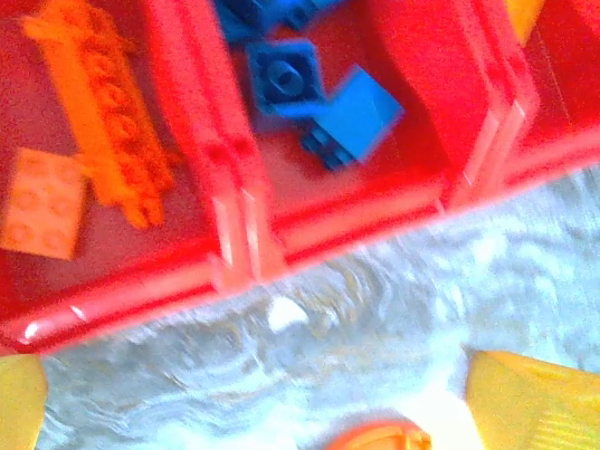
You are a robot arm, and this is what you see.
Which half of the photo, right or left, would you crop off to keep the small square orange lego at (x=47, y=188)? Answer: right
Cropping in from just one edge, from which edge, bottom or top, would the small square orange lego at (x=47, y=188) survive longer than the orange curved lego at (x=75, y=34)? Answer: top
